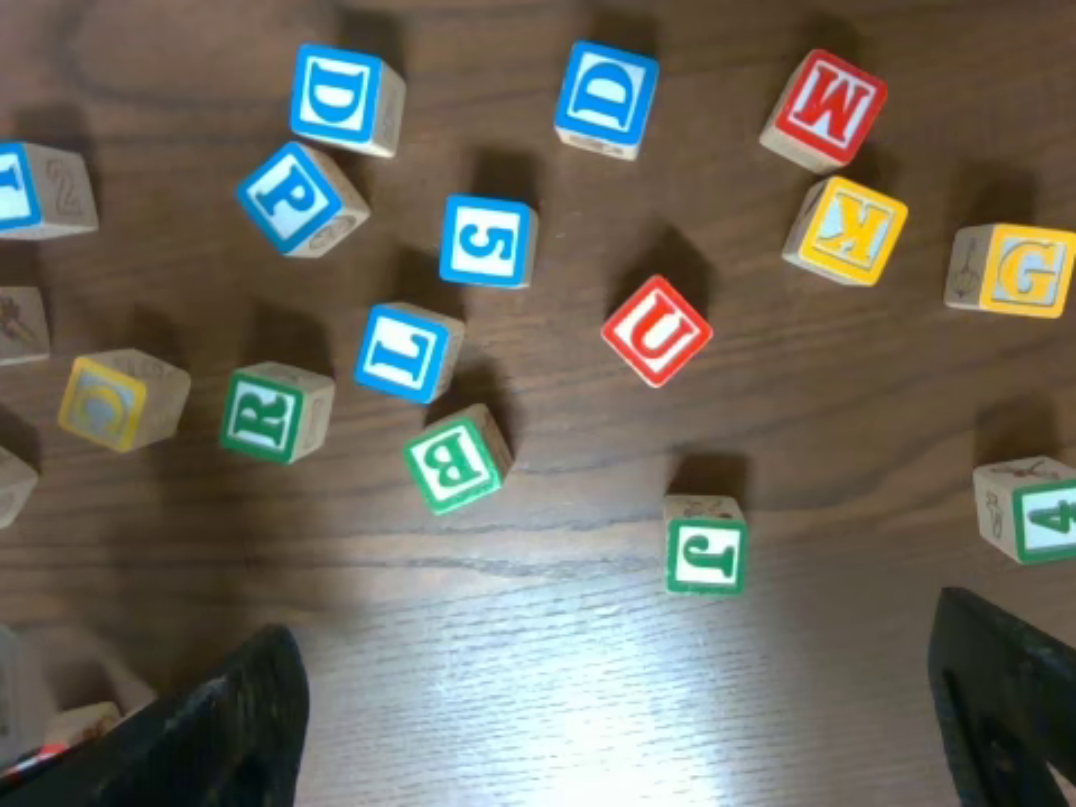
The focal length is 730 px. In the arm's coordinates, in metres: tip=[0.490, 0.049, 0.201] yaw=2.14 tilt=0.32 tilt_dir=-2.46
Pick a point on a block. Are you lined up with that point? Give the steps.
Block: at (124, 395)
Spot straight below the gripper: (614, 428)
Offset right in the image: about -0.186 m
Offset up in the image: about 0.015 m
Image right, in the arm's axes = (cos(yaw), sin(yaw)) = (cos(2.14), sin(2.14)) = (-0.539, 0.842)
Image up, in the arm's axes = (-sin(yaw), cos(yaw)) = (-0.842, -0.539)
Move = offset right * image right + offset up * image up = -0.186 * (-0.539, 0.842) + 0.015 * (-0.842, -0.539) = (0.088, -0.165) m
Goal = tip + move = (0.490, 0.049) + (0.088, -0.165) = (0.578, -0.116) m
Length of the move = sqrt(0.088^2 + (-0.165)^2) = 0.187 m
Lined up (within 0.02 m)? 0.187 >= 0.02, so no
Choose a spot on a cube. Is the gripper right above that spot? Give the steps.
Cube: at (1036, 503)
Spot straight below the gripper: (614, 428)
Offset right in the image: about 0.157 m
Offset up in the image: about -0.021 m
Image right, in the arm's axes = (cos(yaw), sin(yaw)) = (cos(2.14), sin(2.14)) = (-0.539, 0.842)
Image up, in the arm's axes = (-sin(yaw), cos(yaw)) = (-0.842, -0.539)
Move = offset right * image right + offset up * image up = 0.157 * (-0.539, 0.842) + (-0.021) * (-0.842, -0.539) = (-0.067, 0.144) m
Goal = tip + move = (0.490, 0.049) + (-0.067, 0.144) = (0.423, 0.193) m
Length of the move = sqrt((-0.067)^2 + 0.144^2) = 0.159 m
Lined up (within 0.02 m)? 0.159 >= 0.02, so no
